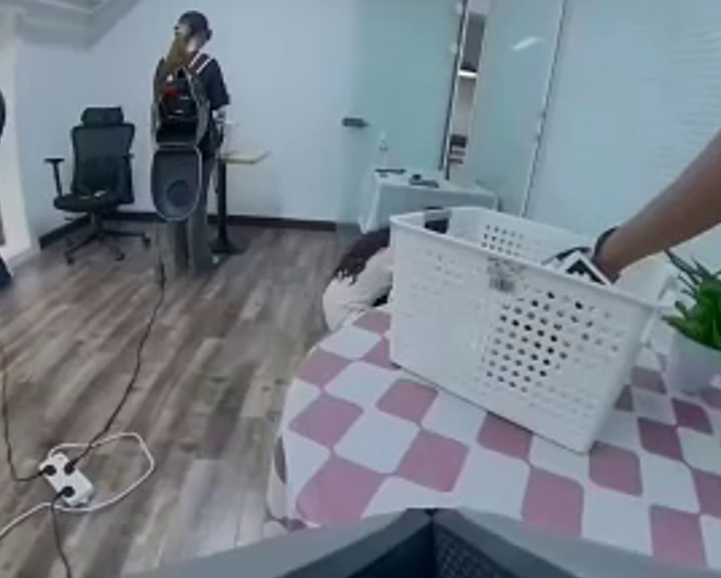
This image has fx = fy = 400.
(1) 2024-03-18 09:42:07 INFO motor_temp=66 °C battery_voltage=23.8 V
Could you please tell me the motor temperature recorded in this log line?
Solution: 66 °C
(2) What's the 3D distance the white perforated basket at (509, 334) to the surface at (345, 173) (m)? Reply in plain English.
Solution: They're about 3.51 metres apart.
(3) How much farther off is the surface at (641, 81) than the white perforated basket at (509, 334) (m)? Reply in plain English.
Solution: 0.47 metres.
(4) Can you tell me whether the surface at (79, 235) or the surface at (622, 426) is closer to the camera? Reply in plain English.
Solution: I'd say the surface at (622, 426).
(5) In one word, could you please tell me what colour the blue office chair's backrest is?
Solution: Black
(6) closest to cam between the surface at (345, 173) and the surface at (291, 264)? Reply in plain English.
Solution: I'd say the surface at (291, 264).
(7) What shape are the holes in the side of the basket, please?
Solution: Small and round
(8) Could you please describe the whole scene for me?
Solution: A hand is reaching into a white plastic basket that stands on a table with a checkered cloth, next to a potted plant. Behind it is a room with a wood-look floor, where a person wearing a backpack stands near an office chair and a small table. A power strip with several cables lies on the floor.
